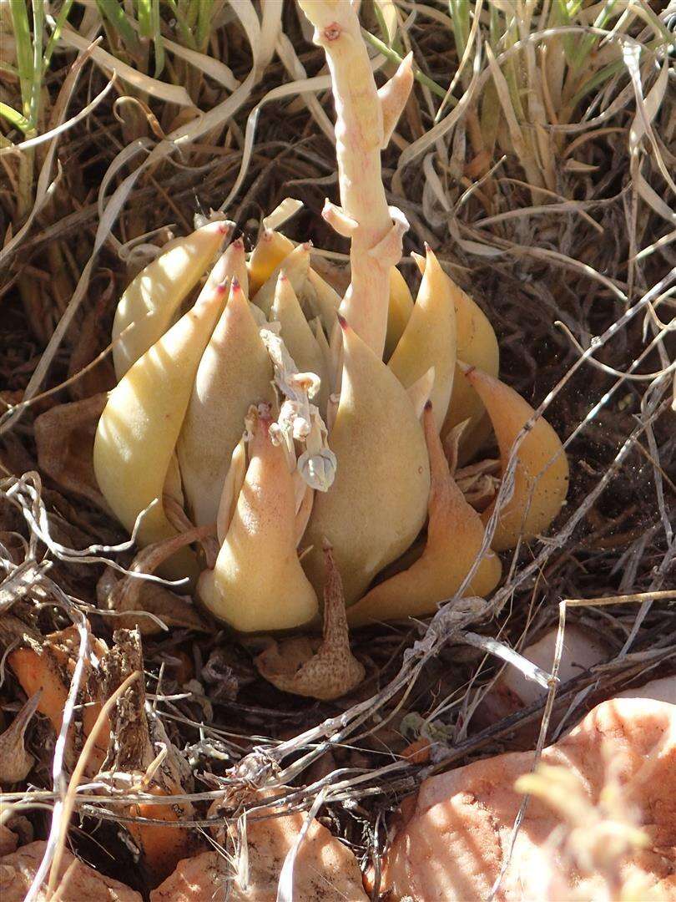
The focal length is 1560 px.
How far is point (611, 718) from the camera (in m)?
0.284
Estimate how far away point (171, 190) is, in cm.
38.9
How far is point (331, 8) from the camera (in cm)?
26.2
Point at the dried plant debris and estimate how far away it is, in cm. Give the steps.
Location: (317, 655)
Edges: (300, 695), (331, 550)
Span in the image = √((331 - 300)² + (695 - 550)²) = 148 px
Real span ≈ 3.0 cm
Depth = focal length · real span / span in the image = 1560 · 3.0 / 148 = 31.6 cm
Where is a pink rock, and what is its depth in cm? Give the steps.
Location: (543, 657)
Edges: (476, 718), (594, 635)
Span in the image = √((594 - 476)² + (718 - 635)²) = 144 px
Real span ≈ 3.0 cm
Depth = focal length · real span / span in the image = 1560 · 3.0 / 144 = 32.5 cm
